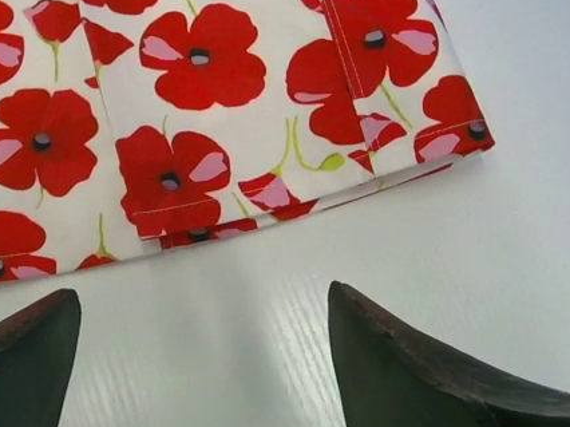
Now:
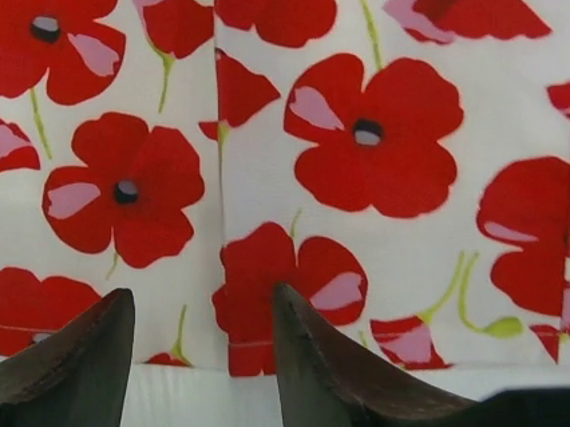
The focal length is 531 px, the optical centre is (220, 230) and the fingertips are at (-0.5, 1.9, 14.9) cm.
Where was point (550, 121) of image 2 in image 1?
[310, 17]
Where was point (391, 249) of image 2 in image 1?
[237, 129]
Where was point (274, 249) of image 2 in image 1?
[153, 144]
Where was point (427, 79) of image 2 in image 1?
[227, 13]
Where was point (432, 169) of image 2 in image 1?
[248, 68]
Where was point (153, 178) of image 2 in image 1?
[59, 128]
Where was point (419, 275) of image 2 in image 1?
[262, 142]
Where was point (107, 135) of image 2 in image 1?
[21, 105]
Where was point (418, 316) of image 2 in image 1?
[271, 172]
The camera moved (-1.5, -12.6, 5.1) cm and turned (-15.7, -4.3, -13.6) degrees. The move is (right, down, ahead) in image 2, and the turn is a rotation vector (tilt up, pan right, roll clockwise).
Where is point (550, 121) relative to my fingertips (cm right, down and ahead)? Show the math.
In image 1: (310, 17)
Lens distortion: small
Without the rotation = (310, 17) rotated by (15.7, 4.3, 13.6) degrees = (446, -144)
Parallax in y = -144 - 121 = -265 px
Pixels from centre = -144 - 230 = -374 px
Depth = (focal length * move down - pixels from centre * move ahead) / parallax = (531 * (-12.6) - (-374) * 5.1) / (-265) = (-6690.6 - (-1907.4)) / (-265) = -4783.2 / (-265) = 18.0 cm
Right of the camera = (x - centre x) * depth / focal length = (550 - 220) * 18.0 / 531 = 11.2 cm
Down from the camera = (y - centre y) * depth / focal length = (121 - 230) * 18.0 / 531 = -3.7 cm
From the fingertips = (right, down, depth) - fingertips = (11.2, -3.7, 18.0) - (-0.5, 1.9, 14.9) = (11.7, -5.6, 3.1) cm
Between the fingers? no
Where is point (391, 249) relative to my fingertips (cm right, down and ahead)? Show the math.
In image 1: (237, 129)
Lens distortion: small
Without the rotation = (237, 129) rotated by (15.7, 4.3, 13.6) degrees = (325, -21)
Parallax in y = -21 - 249 = -270 px
Pixels from centre = -21 - 230 = -251 px
Depth = (focal length * move down - pixels from centre * move ahead) / parallax = (531 * (-12.6) - (-251) * 5.1) / (-270) = (-6690.6 - (-1280.1)) / (-270) = -5410.5 / (-270) = 20.0 cm
Right of the camera = (x - centre x) * depth / focal length = (391 - 220) * 20.0 / 531 = 6.4 cm
Down from the camera = (y - centre y) * depth / focal length = (249 - 230) * 20.0 / 531 = 0.7 cm
From the fingertips = (right, down, depth) - fingertips = (6.4, 0.7, 20.0) - (-0.5, 1.9, 14.9) = (6.9, -1.2, 5.1) cm
Between the fingers? no
